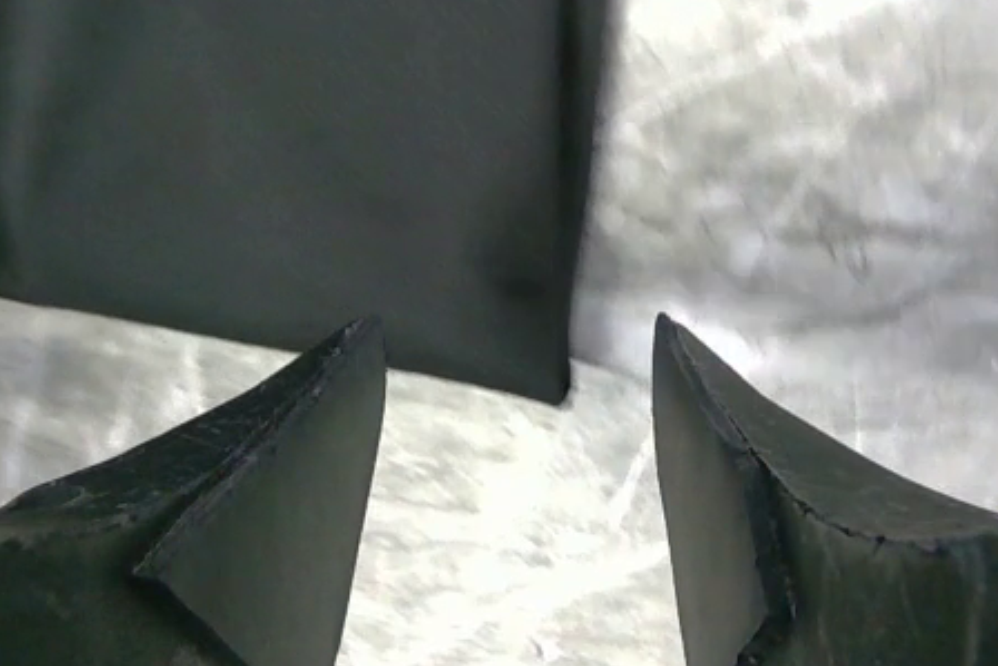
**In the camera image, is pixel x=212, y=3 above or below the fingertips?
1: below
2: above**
2

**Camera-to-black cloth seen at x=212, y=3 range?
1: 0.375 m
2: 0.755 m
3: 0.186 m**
3

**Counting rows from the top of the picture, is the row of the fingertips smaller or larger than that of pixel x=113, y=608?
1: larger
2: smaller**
2

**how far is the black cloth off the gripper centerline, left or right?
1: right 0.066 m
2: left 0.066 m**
2

